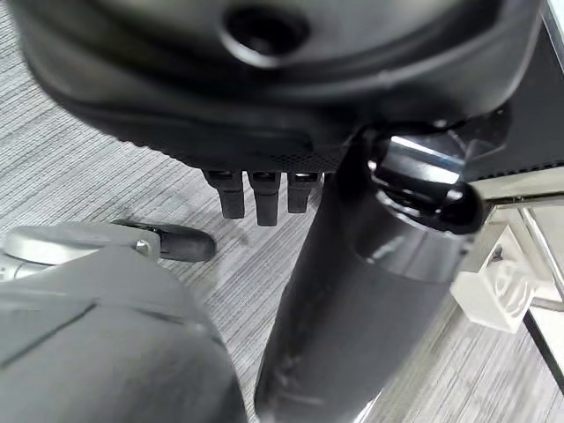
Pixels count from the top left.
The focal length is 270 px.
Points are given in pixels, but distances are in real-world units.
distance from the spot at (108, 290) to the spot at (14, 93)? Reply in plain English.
Close to 21.4 inches.
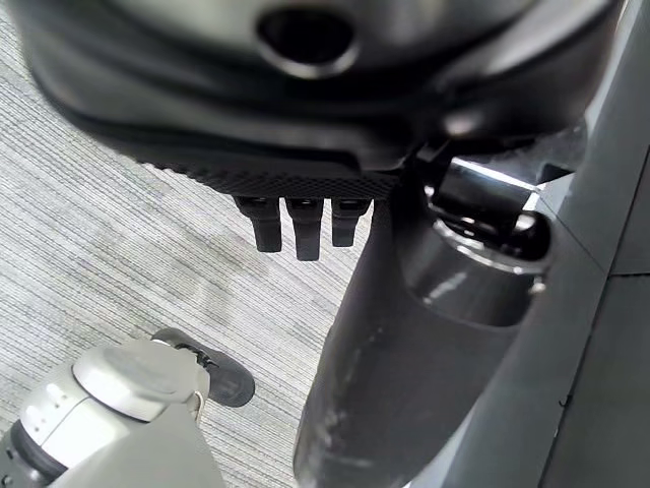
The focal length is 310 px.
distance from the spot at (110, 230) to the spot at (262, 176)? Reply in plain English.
Close to 21.6 inches.
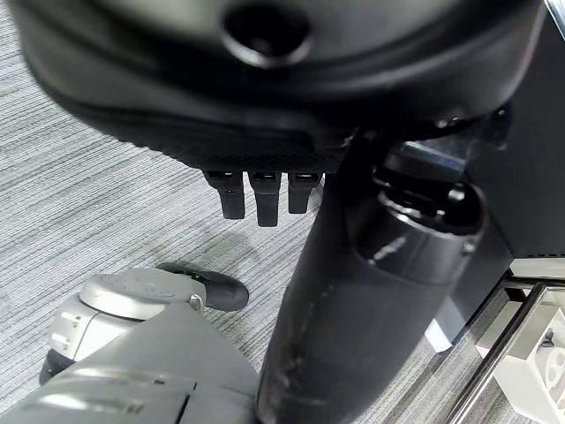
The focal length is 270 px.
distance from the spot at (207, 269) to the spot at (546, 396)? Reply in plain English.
Close to 34.7 inches.
